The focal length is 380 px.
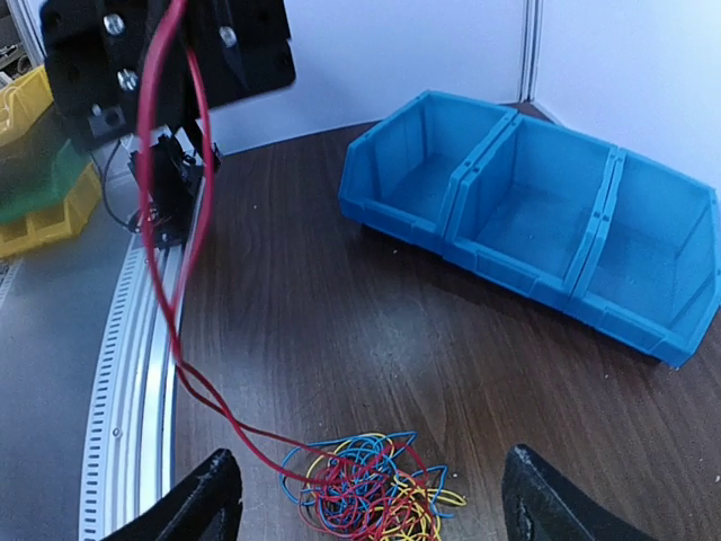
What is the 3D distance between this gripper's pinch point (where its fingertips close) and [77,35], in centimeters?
17.5

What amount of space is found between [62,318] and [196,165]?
373mm

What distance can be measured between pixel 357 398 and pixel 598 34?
2.304 feet

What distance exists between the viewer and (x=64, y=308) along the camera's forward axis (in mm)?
480

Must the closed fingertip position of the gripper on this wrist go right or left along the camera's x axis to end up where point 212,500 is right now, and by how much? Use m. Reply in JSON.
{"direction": "left", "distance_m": 0.038}

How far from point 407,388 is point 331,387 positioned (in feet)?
0.249

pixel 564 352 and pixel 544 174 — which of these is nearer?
pixel 564 352

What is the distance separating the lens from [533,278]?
0.372 m

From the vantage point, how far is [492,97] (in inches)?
31.55

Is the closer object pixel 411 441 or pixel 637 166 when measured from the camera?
pixel 411 441

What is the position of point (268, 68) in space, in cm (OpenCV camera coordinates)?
(-3.6, -7.5, 12.7)

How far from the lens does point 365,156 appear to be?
477mm

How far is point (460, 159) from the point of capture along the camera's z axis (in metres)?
0.600

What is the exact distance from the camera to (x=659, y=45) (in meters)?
0.385

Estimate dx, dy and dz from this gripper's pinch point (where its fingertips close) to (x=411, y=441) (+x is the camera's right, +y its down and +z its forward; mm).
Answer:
(41, 106, 236)

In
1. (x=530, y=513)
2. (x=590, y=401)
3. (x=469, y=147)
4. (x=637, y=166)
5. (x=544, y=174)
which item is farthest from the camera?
(x=469, y=147)

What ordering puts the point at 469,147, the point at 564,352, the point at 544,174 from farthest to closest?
the point at 469,147 → the point at 544,174 → the point at 564,352

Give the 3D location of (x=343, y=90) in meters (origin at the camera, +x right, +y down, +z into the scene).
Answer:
(-0.047, -0.363, 0.727)

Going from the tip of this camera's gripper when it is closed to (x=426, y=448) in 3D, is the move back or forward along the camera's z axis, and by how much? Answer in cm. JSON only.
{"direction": "forward", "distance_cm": 23.0}

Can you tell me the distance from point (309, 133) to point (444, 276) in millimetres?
494

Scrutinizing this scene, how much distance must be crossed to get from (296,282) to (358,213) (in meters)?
0.117

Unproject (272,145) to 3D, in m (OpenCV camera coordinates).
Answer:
(-0.186, -0.241, 0.716)

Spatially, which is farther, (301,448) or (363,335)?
(363,335)

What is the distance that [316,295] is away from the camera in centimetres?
45.4

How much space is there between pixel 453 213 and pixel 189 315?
0.346 metres

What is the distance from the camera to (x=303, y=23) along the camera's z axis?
609 millimetres

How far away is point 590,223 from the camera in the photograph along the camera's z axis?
332 mm
